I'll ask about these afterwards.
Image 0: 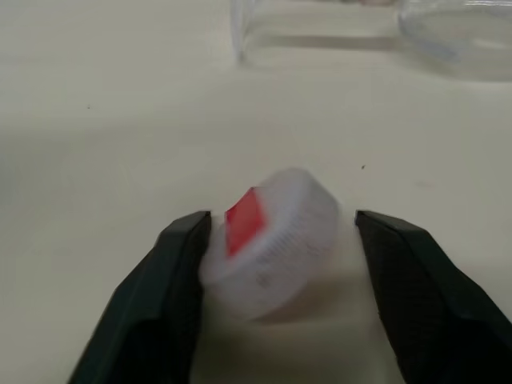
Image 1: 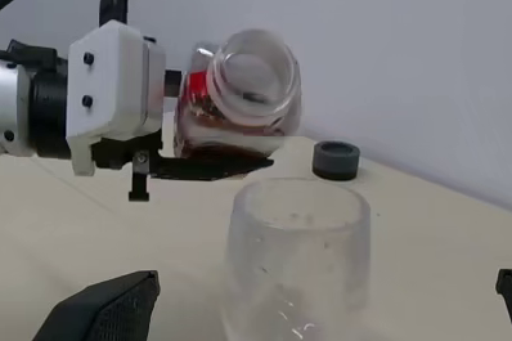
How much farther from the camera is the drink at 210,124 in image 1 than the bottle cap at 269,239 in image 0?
178 millimeters

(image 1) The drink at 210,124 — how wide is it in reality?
59 millimeters

